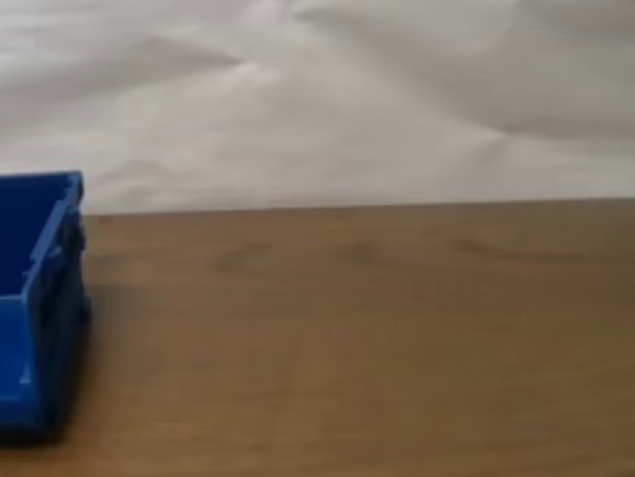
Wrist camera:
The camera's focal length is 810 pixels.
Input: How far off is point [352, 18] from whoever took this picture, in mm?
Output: Roughly 565 millimeters.
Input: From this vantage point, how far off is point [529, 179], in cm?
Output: The depth is 63.3 centimeters.
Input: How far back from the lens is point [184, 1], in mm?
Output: About 545 millimeters from the camera.
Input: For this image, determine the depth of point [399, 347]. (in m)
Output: The depth is 0.457 meters.
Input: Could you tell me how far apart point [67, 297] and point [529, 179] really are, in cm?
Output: ~36.7 centimeters
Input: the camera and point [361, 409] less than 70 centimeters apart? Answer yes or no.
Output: Yes.
